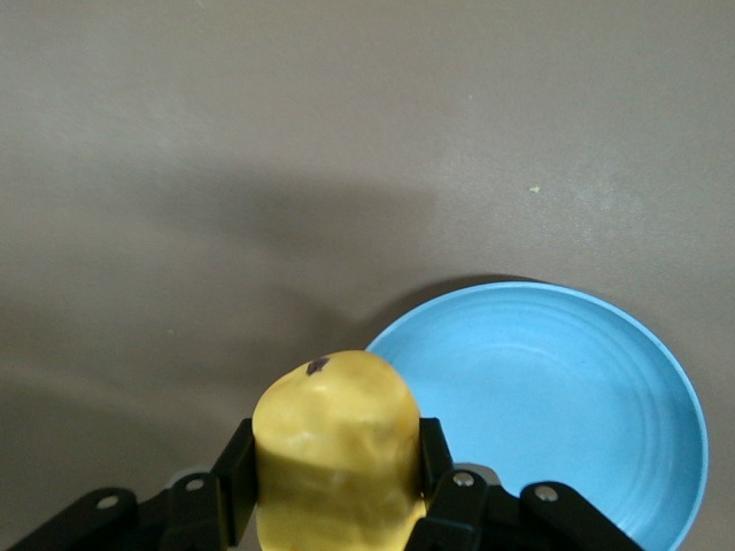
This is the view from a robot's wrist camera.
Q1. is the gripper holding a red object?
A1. no, it's yellow

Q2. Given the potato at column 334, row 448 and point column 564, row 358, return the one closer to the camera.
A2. potato at column 334, row 448

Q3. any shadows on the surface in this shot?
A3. Yes, there are soft dark shadows on the surface to the left of the plate.

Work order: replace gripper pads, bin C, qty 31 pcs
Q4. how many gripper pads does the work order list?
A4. 31 pcs

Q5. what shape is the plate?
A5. round

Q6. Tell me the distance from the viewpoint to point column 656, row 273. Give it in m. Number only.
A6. 0.233

